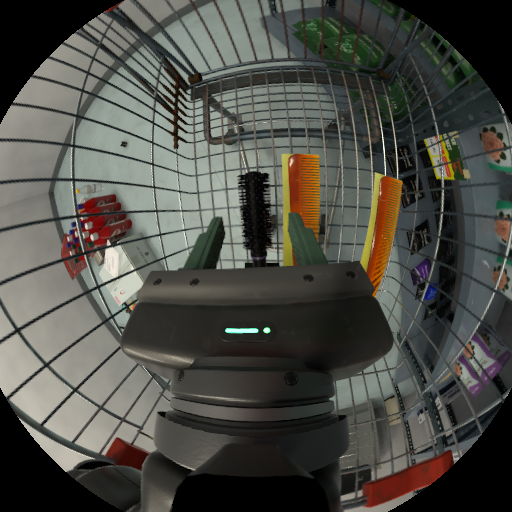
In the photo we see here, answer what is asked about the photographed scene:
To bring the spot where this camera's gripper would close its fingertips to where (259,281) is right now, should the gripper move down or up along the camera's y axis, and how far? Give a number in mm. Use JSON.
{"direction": "down", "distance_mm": 41}

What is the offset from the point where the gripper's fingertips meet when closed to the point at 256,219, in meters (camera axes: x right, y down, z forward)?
(0.001, -0.016, 0.056)

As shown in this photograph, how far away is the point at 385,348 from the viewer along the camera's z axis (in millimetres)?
43

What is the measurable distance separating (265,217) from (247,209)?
0.025 metres

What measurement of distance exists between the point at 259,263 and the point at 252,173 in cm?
12.2

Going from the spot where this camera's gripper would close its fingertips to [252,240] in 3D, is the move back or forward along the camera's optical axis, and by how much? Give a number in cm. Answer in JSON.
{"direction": "forward", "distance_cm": 6.8}

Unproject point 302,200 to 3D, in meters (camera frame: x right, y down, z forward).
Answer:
(0.064, -0.076, 0.224)

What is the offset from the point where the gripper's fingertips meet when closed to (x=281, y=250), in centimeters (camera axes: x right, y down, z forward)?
(9.0, 1.1, 44.4)

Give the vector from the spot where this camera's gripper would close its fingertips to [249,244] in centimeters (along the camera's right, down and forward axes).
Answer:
(-0.9, 1.5, 7.6)

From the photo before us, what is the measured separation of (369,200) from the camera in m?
0.612

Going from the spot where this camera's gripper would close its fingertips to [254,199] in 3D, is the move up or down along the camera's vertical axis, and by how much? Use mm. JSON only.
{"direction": "up", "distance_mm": 39}

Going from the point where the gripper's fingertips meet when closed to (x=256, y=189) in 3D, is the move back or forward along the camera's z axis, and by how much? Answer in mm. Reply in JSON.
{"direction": "forward", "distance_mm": 43}

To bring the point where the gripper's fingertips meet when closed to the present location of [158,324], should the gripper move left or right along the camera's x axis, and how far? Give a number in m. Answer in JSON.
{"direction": "left", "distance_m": 0.037}

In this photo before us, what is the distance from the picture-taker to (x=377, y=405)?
1.253m

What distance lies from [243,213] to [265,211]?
2.9 cm

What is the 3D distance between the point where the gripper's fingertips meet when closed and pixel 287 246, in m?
0.108

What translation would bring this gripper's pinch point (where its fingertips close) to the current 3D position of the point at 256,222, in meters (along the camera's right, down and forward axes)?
(0.001, -0.011, 0.053)

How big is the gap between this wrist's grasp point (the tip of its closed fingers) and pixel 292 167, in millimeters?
112

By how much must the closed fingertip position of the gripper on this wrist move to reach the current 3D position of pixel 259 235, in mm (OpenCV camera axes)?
(5, 4, 64)

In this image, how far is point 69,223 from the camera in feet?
3.474
